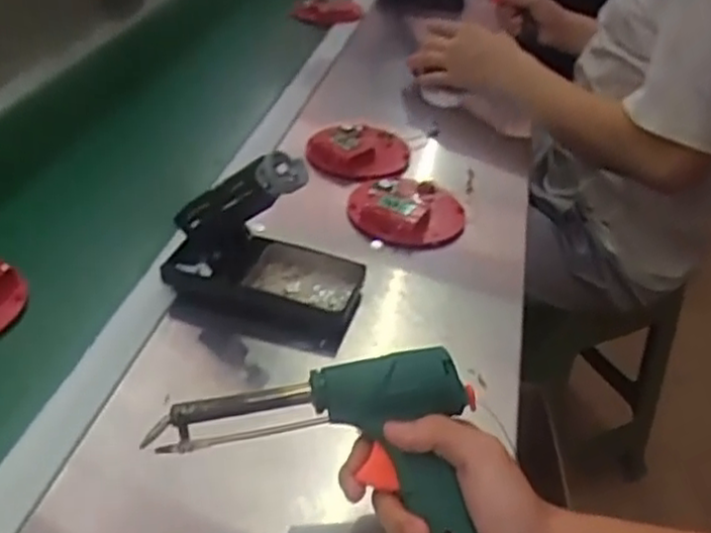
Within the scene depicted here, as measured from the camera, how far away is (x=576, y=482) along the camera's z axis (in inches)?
50.39

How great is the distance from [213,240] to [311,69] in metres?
0.483

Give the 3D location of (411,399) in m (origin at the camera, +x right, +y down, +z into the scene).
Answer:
(0.033, 0.079, 0.437)

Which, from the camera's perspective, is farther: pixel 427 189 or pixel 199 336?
pixel 427 189

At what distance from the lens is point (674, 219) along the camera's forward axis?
974 millimetres

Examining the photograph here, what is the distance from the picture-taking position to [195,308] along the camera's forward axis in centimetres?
64.1

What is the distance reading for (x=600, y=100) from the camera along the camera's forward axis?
97.7 cm

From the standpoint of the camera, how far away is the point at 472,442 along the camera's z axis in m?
0.422

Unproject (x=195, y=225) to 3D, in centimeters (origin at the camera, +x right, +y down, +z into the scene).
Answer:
(-13.7, -3.5, 63.2)

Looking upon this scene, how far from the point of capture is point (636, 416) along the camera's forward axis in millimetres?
1260

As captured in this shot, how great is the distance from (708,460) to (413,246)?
1.314 metres

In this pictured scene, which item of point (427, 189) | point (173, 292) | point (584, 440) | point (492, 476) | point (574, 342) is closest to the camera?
point (492, 476)

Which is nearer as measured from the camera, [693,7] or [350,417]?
[350,417]

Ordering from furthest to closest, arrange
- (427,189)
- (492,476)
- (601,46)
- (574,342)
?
1. (574,342)
2. (601,46)
3. (427,189)
4. (492,476)

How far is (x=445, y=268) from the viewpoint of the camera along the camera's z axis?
0.715m

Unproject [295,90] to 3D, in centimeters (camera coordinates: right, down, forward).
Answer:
(-8.2, -23.9, 100.0)

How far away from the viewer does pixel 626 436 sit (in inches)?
50.22

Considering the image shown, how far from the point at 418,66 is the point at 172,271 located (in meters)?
0.529

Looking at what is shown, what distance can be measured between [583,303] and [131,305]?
2.317 ft

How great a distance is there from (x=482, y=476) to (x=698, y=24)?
23.61 inches

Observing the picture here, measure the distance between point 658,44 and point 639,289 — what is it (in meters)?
0.348

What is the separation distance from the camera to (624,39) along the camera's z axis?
3.077ft

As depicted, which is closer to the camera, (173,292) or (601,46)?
(173,292)
